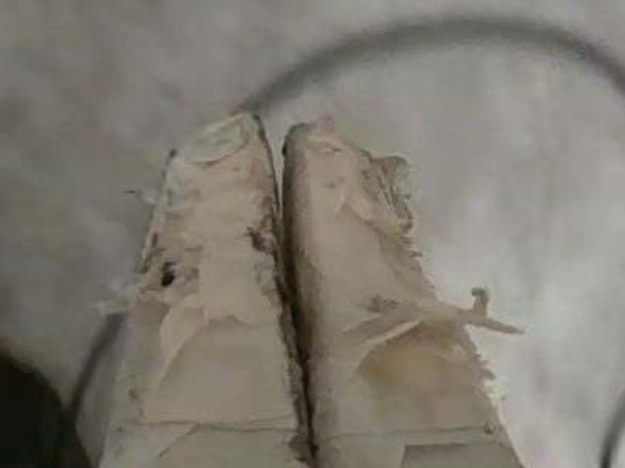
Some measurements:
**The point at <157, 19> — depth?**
About 45 cm from the camera.

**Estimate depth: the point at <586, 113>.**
It's about 49 cm away.

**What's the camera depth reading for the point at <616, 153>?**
Roughly 50 cm from the viewpoint.

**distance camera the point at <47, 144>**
Somewhere near 47 cm.

